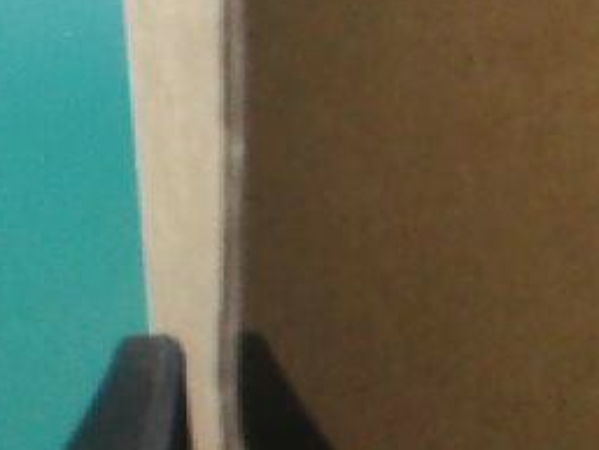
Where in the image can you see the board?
(520,80)

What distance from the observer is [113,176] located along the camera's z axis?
1.290ft

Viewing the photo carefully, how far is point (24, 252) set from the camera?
1.387 ft

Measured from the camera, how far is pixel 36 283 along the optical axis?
0.423 meters

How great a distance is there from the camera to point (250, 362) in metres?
0.109

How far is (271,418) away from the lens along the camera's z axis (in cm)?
9.9

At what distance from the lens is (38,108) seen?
1.326 ft
